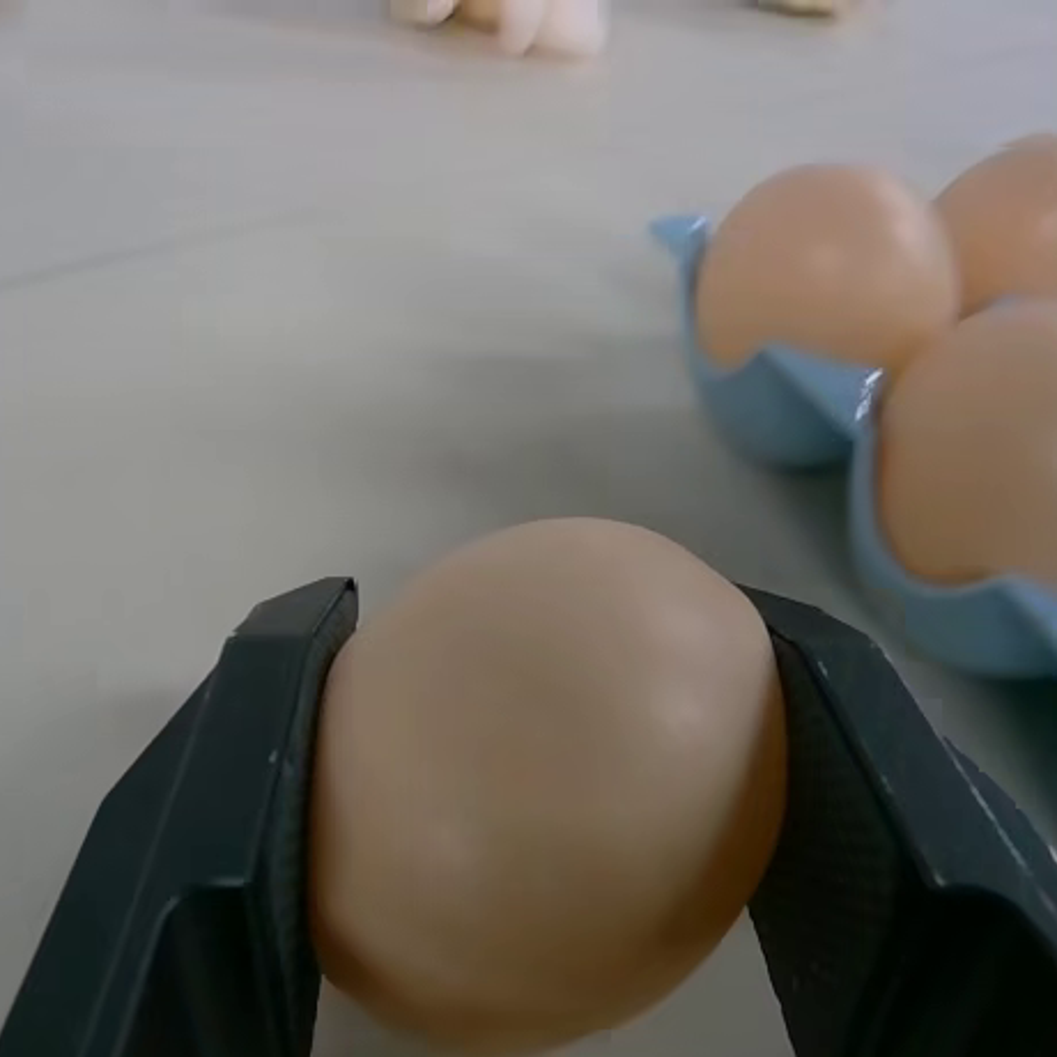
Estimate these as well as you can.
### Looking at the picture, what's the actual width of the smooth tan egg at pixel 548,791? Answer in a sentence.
To fit around the smooth tan egg at pixel 548,791, the fingers should spread 3.8 centimetres.

